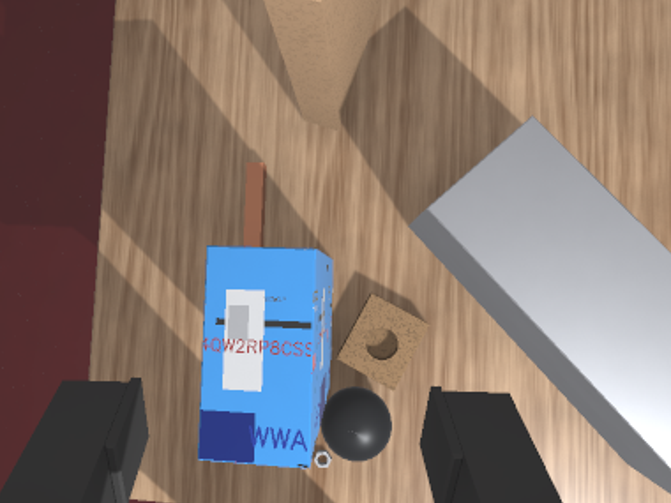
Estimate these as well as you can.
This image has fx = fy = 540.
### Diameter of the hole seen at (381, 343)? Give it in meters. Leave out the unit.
0.026

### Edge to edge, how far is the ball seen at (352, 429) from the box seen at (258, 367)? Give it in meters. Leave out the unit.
0.004

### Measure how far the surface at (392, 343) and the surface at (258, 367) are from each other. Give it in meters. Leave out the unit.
0.211

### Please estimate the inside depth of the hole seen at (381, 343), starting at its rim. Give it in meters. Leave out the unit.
0.014

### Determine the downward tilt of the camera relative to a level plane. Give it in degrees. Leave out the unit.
87

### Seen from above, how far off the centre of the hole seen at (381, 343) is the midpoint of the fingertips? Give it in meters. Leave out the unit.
0.045

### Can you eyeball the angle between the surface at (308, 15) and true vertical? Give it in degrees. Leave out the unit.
0

